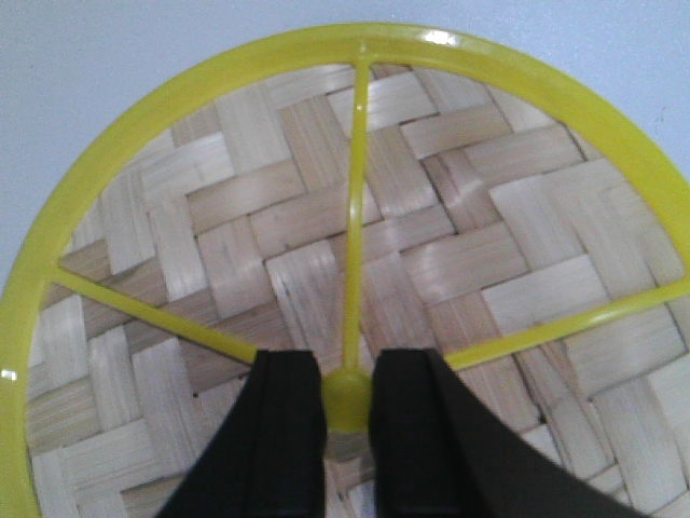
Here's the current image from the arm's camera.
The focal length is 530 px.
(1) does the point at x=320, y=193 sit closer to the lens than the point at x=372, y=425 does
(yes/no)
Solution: no
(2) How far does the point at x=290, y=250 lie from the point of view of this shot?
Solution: 0.146 meters
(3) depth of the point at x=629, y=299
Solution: 0.139 meters
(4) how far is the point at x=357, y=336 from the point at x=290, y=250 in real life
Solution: 0.030 meters
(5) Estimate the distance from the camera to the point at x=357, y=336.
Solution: 0.136 meters
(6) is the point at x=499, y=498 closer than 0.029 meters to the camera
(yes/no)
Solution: no
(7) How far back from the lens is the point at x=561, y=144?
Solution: 0.156 meters
